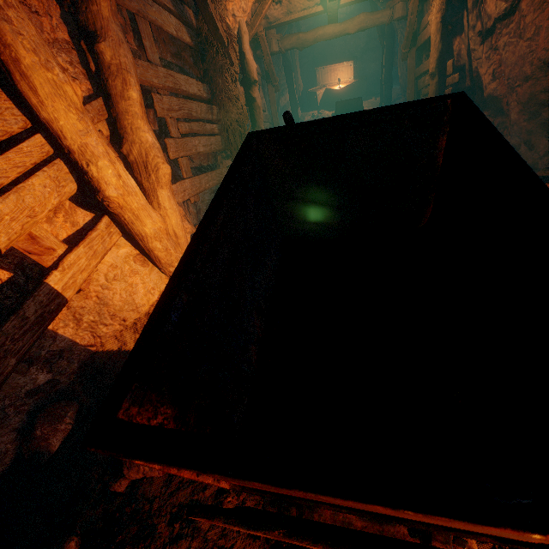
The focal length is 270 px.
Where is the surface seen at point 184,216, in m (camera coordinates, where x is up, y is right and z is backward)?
(0.75, -1.16, -3.54)

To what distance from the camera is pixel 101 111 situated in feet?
8.42

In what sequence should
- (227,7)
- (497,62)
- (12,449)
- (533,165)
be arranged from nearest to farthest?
(12,449) → (533,165) → (497,62) → (227,7)

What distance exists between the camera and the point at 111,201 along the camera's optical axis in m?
2.31

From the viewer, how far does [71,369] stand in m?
2.46

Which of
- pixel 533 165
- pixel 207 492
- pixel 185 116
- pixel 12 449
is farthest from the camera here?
pixel 533 165

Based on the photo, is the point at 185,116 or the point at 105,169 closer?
the point at 105,169

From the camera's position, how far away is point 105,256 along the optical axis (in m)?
2.57

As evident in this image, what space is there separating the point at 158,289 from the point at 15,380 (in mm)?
1295

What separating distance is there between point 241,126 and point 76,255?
4.25 metres

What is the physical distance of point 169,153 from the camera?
3.53 meters

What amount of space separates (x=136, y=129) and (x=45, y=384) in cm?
244

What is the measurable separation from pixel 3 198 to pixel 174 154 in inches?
85.9

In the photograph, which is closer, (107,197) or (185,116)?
(107,197)

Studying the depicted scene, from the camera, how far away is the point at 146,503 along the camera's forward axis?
1.70m

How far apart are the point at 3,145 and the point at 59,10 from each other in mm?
1411

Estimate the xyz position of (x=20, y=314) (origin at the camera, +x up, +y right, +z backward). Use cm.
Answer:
(-26, -167, -180)

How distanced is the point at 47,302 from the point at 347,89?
55.6ft

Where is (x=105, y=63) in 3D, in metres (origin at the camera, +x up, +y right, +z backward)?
(1.86, -1.50, -2.42)

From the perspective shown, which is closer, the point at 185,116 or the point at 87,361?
the point at 87,361

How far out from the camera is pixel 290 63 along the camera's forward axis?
11875 mm

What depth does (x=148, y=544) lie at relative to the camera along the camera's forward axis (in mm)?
1539

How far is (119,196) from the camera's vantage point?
2.35m
